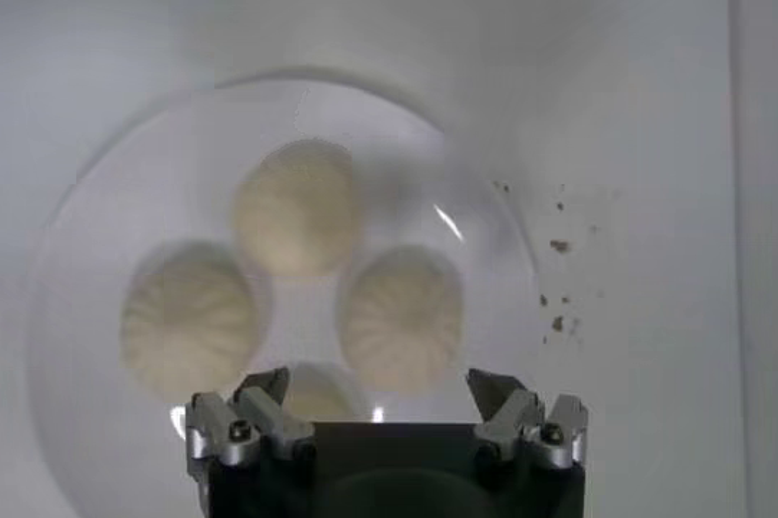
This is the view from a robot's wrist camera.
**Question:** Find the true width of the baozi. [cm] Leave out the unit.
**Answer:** 8.1

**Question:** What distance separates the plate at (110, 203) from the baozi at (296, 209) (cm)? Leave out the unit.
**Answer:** 11.0

